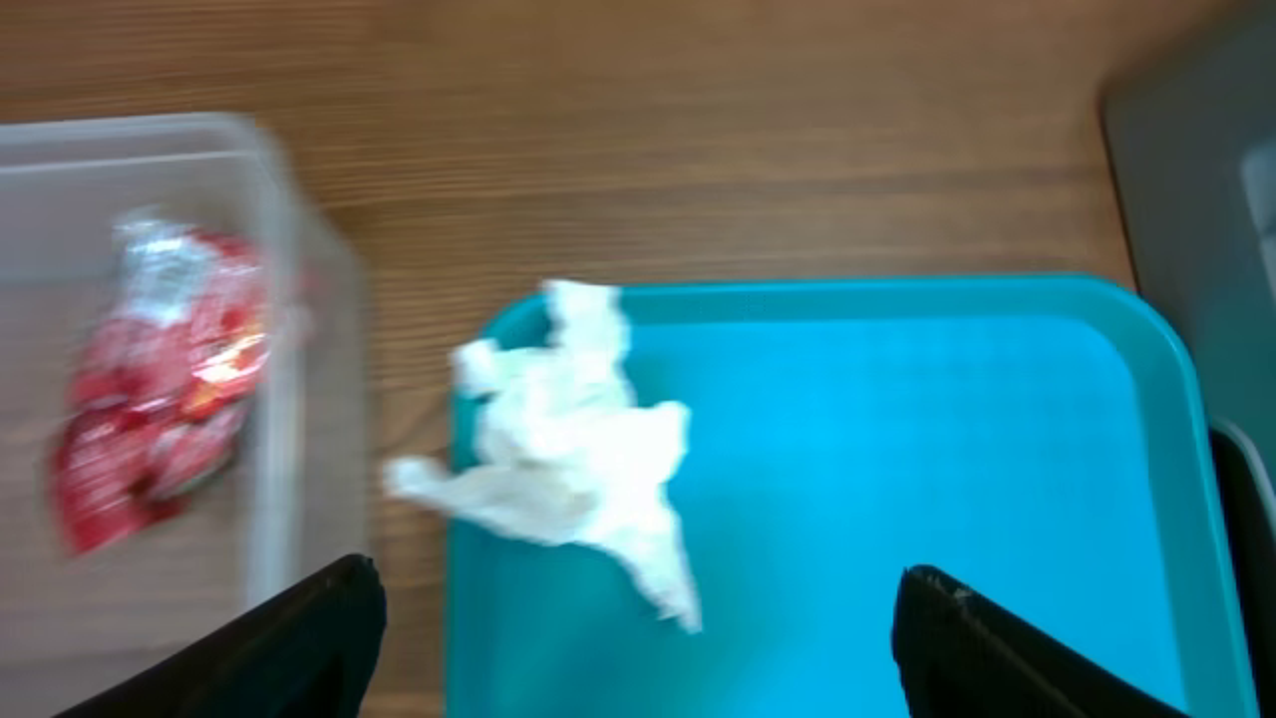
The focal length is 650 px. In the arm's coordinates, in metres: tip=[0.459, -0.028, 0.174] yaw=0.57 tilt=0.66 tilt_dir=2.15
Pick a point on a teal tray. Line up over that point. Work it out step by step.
Teal tray: pixel (950, 421)
Where the gripper would land: (636, 534)
Offset right in the picture: about 0.133 m
Offset up in the picture: about 0.045 m
Picture right, in the arm's axes = (cos(yaw), sin(yaw)) = (cos(0.57), sin(0.57)) = (0.842, 0.540)
Picture up, in the arm's axes = (-sin(yaw), cos(yaw)) = (-0.540, 0.842)
Move = offset right * picture right + offset up * picture up = 0.133 * (0.842, 0.540) + 0.045 * (-0.540, 0.842) = (0.088, 0.110) m
Target = tip + move = (0.459, -0.028) + (0.088, 0.110) = (0.547, 0.082) m
Length of the move = sqrt(0.088^2 + 0.110^2) = 0.141 m
Lined up before the move (within 0.02 m)? 0.141 >= 0.02, so no
